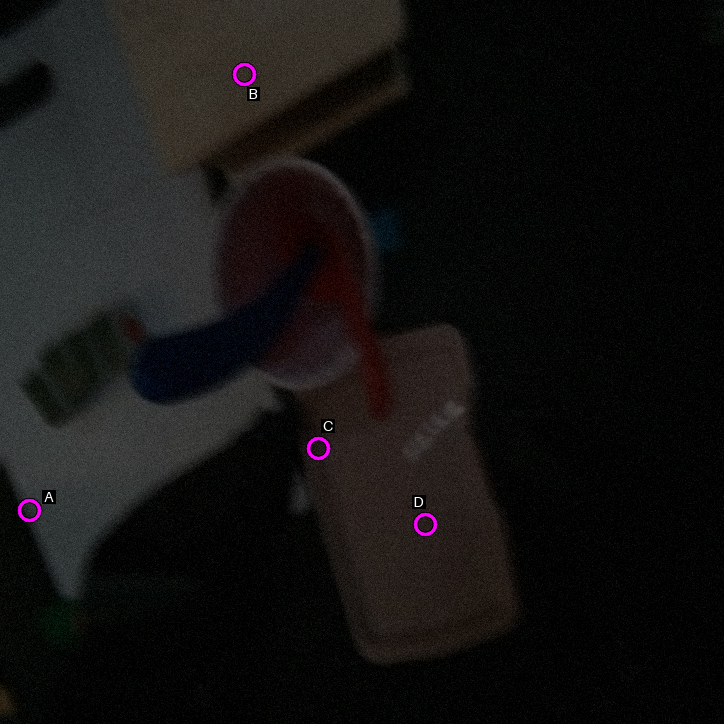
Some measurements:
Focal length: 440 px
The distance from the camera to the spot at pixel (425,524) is 387 mm.
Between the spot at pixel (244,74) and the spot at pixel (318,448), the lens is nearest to the spot at pixel (244,74).
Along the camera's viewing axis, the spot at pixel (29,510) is 414 mm out.
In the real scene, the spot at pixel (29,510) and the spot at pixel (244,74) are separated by 380 mm, point to point.
